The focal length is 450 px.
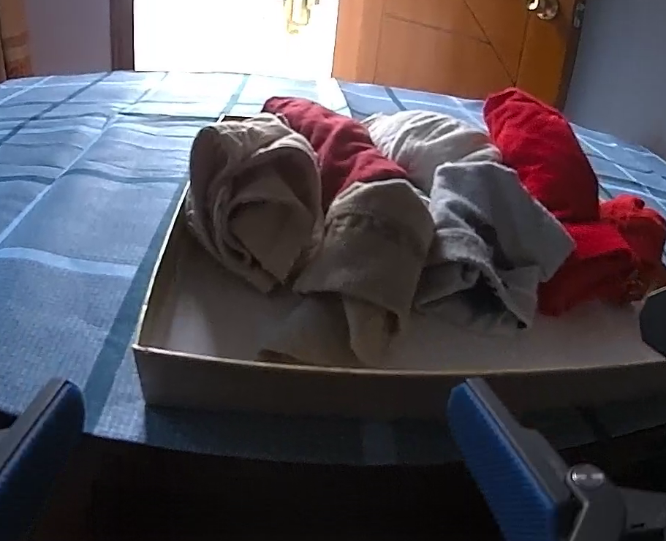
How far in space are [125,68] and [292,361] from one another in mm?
1250

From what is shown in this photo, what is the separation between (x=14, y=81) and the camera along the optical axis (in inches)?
20.77

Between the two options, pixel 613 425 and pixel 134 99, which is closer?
pixel 613 425

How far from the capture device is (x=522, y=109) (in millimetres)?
265

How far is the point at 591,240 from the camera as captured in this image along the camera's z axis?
0.707 feet

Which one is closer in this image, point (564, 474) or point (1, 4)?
point (564, 474)

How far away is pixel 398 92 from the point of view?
0.618 m

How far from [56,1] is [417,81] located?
102.6cm

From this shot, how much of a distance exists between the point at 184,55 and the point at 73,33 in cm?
125.0

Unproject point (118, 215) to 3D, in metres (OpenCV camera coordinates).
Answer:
(-0.128, -0.033, 0.245)

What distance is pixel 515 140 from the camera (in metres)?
0.261

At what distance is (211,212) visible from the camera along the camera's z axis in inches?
7.47

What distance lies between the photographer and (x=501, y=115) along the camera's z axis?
0.277 metres

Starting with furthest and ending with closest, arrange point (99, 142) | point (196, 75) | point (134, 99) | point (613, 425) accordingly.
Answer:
point (196, 75)
point (134, 99)
point (99, 142)
point (613, 425)

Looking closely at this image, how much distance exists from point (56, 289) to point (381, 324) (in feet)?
0.492

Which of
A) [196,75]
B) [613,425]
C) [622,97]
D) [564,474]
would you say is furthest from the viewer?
[622,97]

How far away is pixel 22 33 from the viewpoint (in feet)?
2.773

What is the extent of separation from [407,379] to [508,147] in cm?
18.7

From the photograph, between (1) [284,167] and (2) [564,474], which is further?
(1) [284,167]

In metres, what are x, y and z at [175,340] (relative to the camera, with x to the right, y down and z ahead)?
(-0.063, 0.029, 0.172)

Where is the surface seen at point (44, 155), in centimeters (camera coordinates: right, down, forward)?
(-23.6, -9.6, 30.5)

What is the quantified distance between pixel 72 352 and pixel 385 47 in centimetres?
130.3

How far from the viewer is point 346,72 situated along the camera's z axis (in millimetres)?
1428
